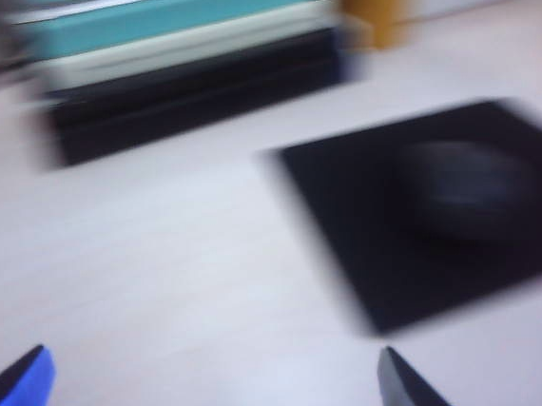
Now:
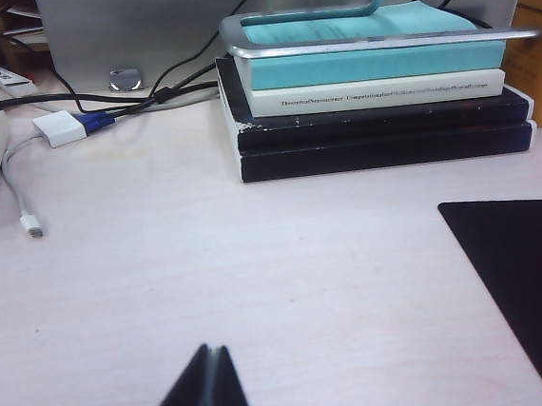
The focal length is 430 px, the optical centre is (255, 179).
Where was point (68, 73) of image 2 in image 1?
out of view
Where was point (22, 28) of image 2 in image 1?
out of view
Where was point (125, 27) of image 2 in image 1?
out of view
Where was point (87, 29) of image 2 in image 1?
out of view
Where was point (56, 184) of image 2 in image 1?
out of view
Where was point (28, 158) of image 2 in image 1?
out of view
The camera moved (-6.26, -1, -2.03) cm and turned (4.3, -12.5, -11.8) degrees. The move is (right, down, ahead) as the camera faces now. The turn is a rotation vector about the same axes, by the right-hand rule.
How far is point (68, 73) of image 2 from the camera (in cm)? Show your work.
In image 1: out of view, so can't triangulate
Estimated depth: about 33.6 cm
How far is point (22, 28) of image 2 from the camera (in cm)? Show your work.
In image 1: out of view, so can't triangulate
Estimated depth: about 33.2 cm
